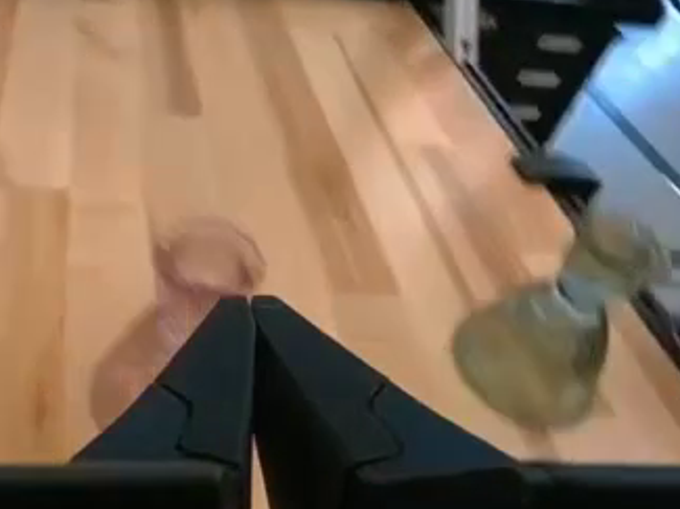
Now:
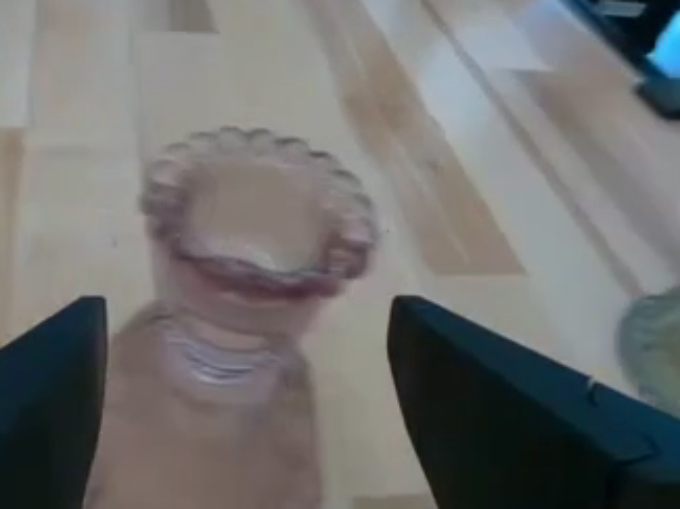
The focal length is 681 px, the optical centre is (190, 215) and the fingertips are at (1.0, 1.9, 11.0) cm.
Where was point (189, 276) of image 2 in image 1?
[174, 293]
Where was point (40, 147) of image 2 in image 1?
[81, 202]
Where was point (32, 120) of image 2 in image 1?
[74, 182]
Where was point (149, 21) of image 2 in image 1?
[154, 106]
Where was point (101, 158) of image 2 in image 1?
[120, 210]
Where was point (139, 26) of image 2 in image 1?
[147, 109]
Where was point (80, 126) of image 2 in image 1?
[106, 188]
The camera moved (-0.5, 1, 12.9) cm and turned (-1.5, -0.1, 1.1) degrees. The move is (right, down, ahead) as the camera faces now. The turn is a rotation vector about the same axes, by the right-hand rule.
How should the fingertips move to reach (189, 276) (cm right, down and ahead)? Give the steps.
In image 1: (174, 293)
Lens distortion: small, but the shift is too small to rely on once the turn is undone
Depth ≈ 11.9 cm
Right of the camera = (x - centre x) * depth / focal length = (189 - 190) * 11.9 / 681 = 0.0 cm
Down from the camera = (y - centre y) * depth / focal length = (276 - 215) * 11.9 / 681 = 1.1 cm
From the fingertips = (right, down, depth) - fingertips = (0.0, 1.1, 11.9) - (1.0, 1.9, 11.0) = (-1.0, -0.8, 0.9) cm
Is that point where the fingertips would close? maybe
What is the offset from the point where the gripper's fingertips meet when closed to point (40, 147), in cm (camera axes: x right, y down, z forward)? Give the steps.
In image 1: (81, 202)
Lens distortion: small
With the camera's turn undone = (81, 202) rotated by (1.5, 0.1, -1.1) degrees = (82, 186)
Disparity in x = 82 - 40 = 42 px
Pixels from centre = 82 - 190 = -108 px
Depth = (focal length * move right - pixels from centre * move ahead) / disparity = (681 * (-0.5) - (-108) * 12.9) / 42 = (-340.5 - (-1393.2)) / 42 = 1052.7 / 42 = 25.1 cm
Right of the camera = (x - centre x) * depth / focal length = (40 - 190) * 25.1 / 681 = -5.5 cm
Down from the camera = (y - centre y) * depth / focal length = (147 - 215) * 25.1 / 681 = -2.5 cm
From the fingertips = (right, down, depth) - fingertips = (-5.5, -2.5, 25.1) - (1.0, 1.9, 11.0) = (-6.5, -4.4, 14.1) cm
Is that point where the fingertips would close? no
